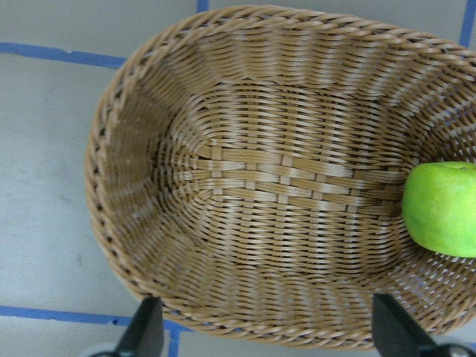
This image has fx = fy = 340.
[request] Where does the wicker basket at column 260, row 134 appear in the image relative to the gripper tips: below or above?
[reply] above
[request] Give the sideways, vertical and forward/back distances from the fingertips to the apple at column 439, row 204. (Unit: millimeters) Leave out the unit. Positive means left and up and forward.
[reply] -136, 30, 98
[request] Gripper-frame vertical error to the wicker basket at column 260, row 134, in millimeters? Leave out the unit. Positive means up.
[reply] 84
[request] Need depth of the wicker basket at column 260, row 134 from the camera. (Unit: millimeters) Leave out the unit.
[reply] 301
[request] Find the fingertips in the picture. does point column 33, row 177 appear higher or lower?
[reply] higher
